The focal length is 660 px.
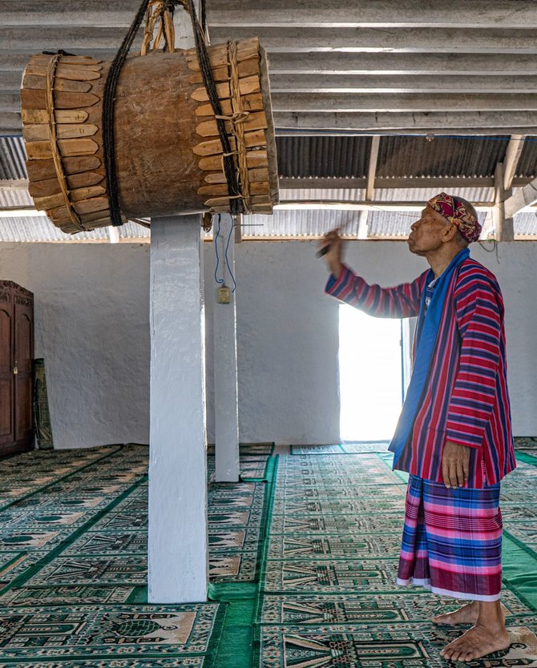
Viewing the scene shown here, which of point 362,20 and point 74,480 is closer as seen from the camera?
point 362,20

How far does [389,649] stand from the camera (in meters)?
2.17

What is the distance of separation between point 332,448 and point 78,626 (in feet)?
18.8

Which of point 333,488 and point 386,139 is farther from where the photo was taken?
point 386,139

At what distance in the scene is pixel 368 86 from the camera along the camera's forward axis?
18.4 feet

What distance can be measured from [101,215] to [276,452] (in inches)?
223

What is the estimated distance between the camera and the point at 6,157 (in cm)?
830

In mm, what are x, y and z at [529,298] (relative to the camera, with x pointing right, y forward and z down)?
(3381, 8547, -462)

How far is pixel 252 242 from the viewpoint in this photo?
8469 millimetres

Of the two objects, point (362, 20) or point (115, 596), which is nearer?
point (115, 596)

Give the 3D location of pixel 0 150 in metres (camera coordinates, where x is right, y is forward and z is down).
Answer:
(-3.33, 8.19, -2.28)

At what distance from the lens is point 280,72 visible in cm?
533

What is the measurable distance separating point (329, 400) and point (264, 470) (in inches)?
92.5

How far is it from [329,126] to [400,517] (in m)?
3.80

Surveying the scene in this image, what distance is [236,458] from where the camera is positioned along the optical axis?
5582 millimetres

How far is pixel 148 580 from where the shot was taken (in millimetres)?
2664

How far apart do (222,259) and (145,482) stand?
6.70 feet

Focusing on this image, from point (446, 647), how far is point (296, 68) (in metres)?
4.53

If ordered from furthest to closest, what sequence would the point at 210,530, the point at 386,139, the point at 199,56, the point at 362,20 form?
the point at 386,139
the point at 362,20
the point at 210,530
the point at 199,56

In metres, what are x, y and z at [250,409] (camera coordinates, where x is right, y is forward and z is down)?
(-0.23, 8.41, 0.97)

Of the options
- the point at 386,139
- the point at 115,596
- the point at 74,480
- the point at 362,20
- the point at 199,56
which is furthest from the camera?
the point at 386,139

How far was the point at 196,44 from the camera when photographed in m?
2.13

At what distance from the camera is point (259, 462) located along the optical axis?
6.76 metres
